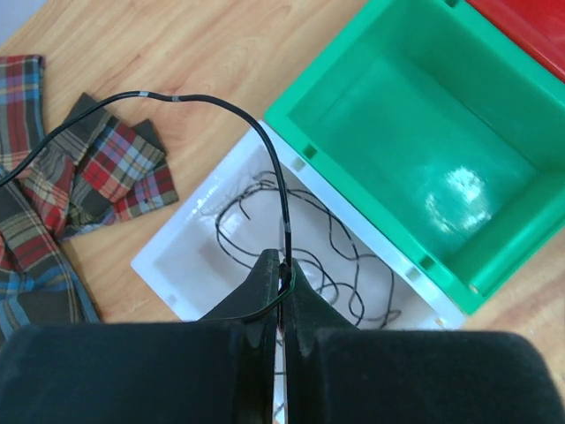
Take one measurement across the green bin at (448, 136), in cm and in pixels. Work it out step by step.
Real size ≈ 17.9 cm
Edges: (342, 31), (554, 233)
Apparent size = √((554 - 342)² + (233 - 31)²) = 293 px
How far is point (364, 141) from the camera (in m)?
0.286
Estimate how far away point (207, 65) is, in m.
0.307
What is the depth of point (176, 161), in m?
0.312
